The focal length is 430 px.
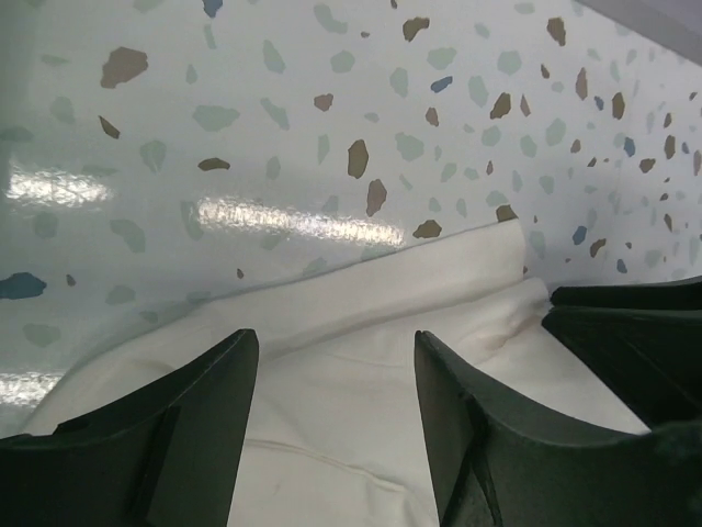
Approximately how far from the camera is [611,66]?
302 millimetres

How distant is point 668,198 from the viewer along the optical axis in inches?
13.71

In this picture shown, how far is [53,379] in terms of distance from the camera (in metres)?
0.185

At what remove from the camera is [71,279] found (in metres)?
0.184

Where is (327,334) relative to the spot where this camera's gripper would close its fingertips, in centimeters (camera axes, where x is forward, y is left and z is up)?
(8.9, 0.9, -1.3)

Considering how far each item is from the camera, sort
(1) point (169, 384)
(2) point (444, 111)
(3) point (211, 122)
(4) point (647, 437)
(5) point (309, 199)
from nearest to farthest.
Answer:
(4) point (647, 437) < (1) point (169, 384) < (3) point (211, 122) < (5) point (309, 199) < (2) point (444, 111)

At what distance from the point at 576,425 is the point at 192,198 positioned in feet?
0.598

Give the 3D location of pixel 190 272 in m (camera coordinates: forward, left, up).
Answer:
(0.204, 0.080, -0.003)

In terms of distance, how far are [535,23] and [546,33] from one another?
0.035 feet

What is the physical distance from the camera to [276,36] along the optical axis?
8.14 inches

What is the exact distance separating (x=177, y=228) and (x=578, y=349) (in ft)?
0.712

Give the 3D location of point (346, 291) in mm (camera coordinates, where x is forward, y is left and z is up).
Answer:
(237, 7, -13)

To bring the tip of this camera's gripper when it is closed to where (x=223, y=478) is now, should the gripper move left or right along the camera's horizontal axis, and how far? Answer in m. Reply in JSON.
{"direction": "left", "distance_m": 0.026}

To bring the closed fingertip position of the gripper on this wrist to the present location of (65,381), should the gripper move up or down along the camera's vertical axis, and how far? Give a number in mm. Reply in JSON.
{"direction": "down", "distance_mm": 26}

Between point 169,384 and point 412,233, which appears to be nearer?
point 169,384

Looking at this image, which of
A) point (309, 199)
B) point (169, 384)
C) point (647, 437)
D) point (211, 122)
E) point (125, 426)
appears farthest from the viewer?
point (309, 199)

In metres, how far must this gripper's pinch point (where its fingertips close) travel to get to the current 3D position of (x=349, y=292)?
0.091

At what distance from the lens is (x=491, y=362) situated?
277mm

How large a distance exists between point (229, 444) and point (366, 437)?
15.4 centimetres

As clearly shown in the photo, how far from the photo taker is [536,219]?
290 mm

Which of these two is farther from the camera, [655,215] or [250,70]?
[655,215]

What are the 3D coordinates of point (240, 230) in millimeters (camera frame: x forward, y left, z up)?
(211, 58, 18)

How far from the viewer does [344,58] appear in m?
0.222

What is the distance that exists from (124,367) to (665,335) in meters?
0.257

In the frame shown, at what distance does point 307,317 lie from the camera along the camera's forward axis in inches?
9.06

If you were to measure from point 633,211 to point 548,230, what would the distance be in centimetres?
9.2

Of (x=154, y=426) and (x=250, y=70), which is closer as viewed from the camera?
(x=154, y=426)
